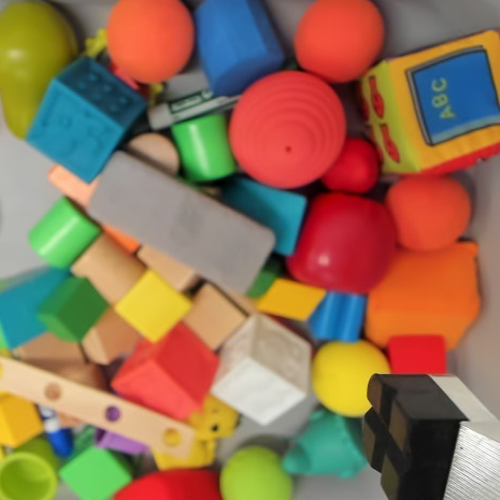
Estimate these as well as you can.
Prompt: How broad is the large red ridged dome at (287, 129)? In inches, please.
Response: 3.1 inches

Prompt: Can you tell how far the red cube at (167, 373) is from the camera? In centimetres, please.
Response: 41.3 centimetres

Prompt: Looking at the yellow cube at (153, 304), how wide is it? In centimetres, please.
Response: 4.5 centimetres

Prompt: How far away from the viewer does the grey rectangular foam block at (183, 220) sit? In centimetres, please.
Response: 37.4 centimetres

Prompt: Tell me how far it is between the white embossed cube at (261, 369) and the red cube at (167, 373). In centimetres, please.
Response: 7.1 centimetres

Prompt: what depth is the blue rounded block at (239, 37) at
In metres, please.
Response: 0.361 metres

